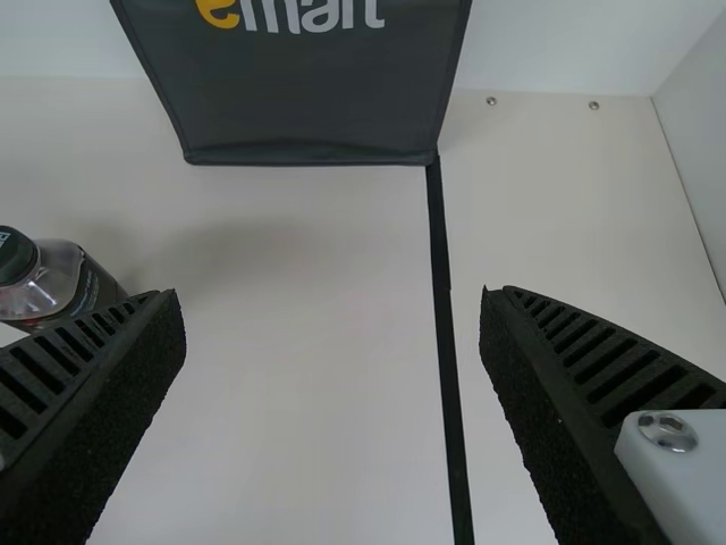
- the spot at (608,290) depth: 47.9 centimetres
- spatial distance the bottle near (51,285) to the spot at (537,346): 34.9 centimetres
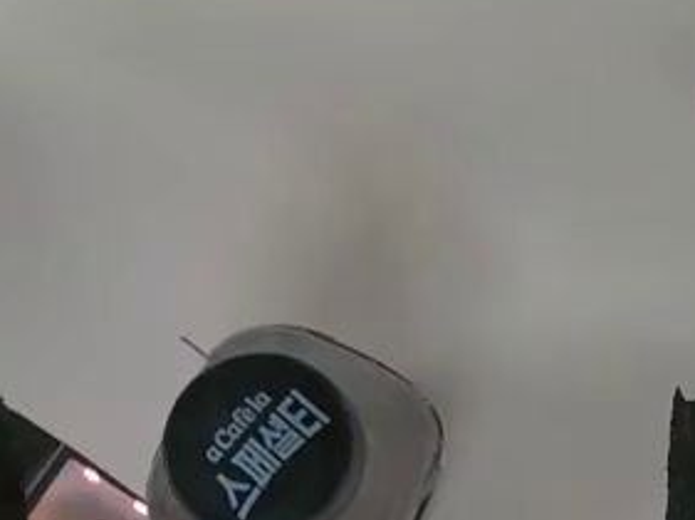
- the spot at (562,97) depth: 38.4 centimetres
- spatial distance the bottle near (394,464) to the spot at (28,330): 20.2 centimetres
